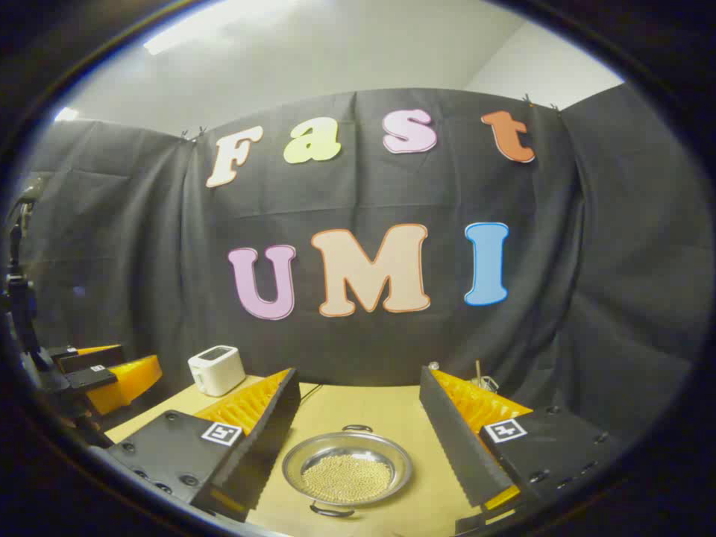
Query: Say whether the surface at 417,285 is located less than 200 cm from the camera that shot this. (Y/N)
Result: Y.
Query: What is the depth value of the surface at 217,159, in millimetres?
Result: 853
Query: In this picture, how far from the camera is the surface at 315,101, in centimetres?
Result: 78.0
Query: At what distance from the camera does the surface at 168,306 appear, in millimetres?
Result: 818
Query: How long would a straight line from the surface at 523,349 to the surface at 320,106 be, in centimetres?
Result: 137.8
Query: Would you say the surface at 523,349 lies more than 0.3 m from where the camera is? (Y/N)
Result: Y.
